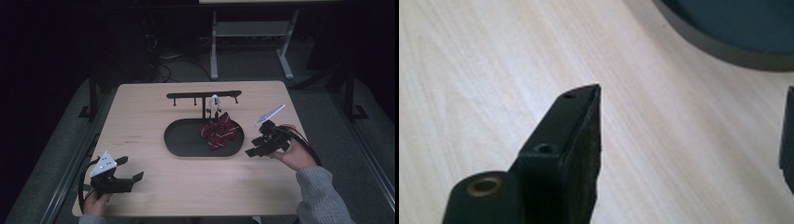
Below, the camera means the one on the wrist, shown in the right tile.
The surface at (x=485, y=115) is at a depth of 9.2 inches.
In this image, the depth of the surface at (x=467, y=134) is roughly 9.2 inches.
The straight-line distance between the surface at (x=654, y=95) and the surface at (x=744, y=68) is 1.9 inches.
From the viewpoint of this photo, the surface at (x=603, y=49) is 8.5 inches away.
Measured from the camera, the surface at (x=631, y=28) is 8.4 inches away.
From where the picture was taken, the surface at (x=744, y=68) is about 7.5 inches away.
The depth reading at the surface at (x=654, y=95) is 8.0 inches.
